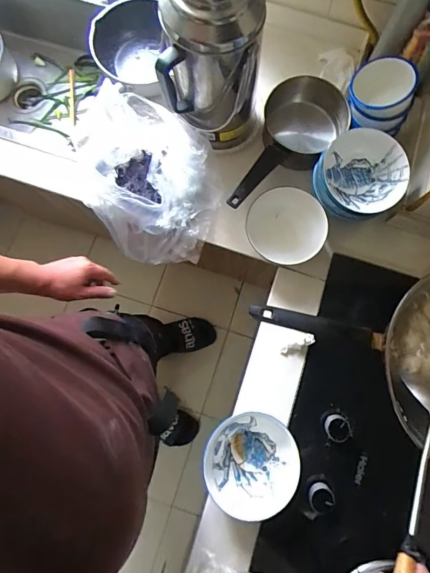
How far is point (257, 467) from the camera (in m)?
0.59
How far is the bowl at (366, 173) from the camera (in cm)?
67.8
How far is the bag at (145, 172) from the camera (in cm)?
71.2
